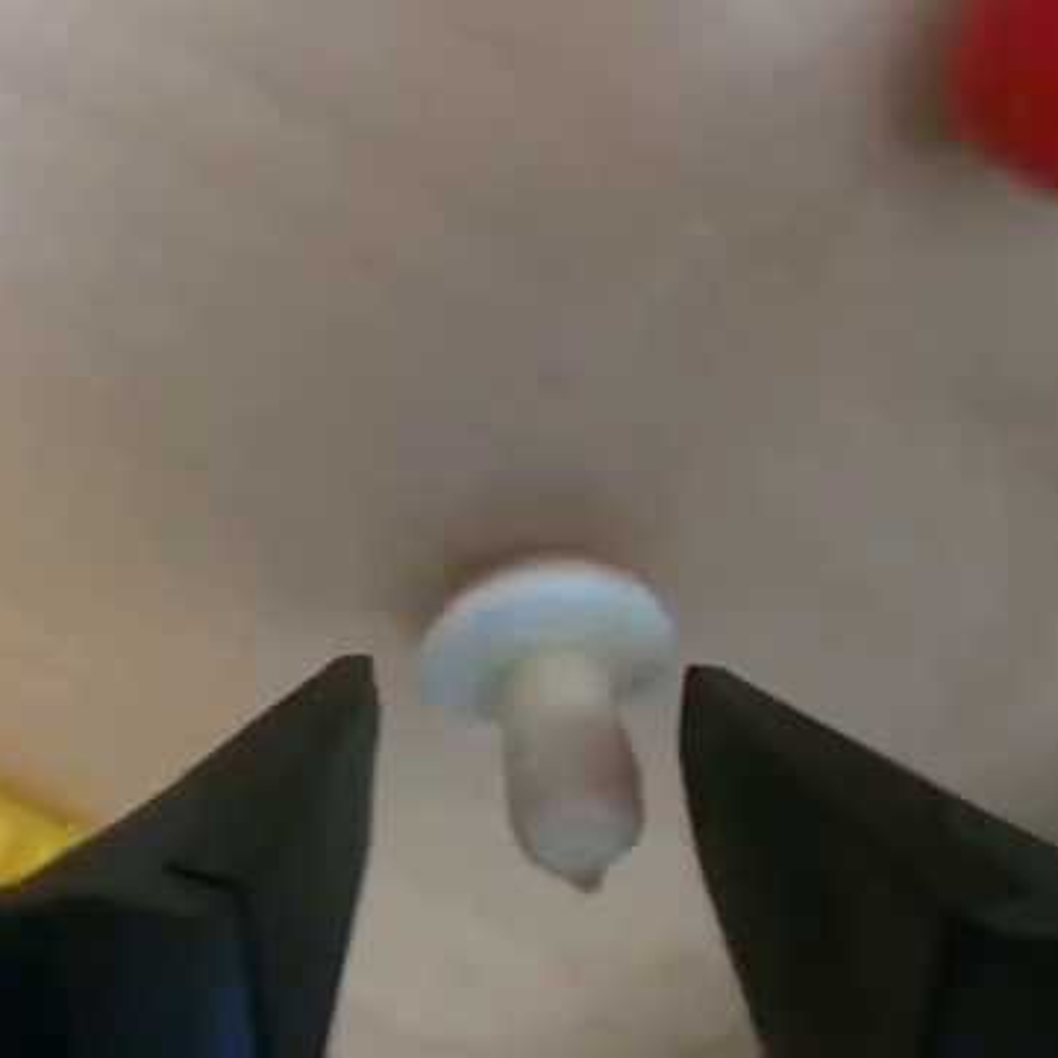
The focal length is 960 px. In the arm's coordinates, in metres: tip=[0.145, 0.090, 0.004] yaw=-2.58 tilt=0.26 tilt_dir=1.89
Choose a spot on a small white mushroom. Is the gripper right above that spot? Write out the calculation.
Small white mushroom: pixel (551, 697)
Spot straight below the gripper: (544, 699)
Offset right in the image ≈ 0.001 m
Offset up in the image ≈ 0.005 m
Image right, in the arm's axes = (cos(yaw), sin(yaw)) = (cos(-2.58), sin(-2.58)) = (-0.846, -0.533)
Image up, in the arm's axes = (-sin(yaw), cos(yaw)) = (0.533, -0.846)
Move = offset right · image right + offset up · image up = 0.001 · (-0.846, -0.533) + 0.005 · (0.533, -0.846) = (0.002, -0.005) m
New position = tip + move = (0.145, 0.090) + (0.002, -0.005) = (0.147, 0.085) m
Distance to move = √(0.002² + (-0.005)²) = 0.005 m
Lined up (within 0.02 m)? 0.005 < 0.02, so yes
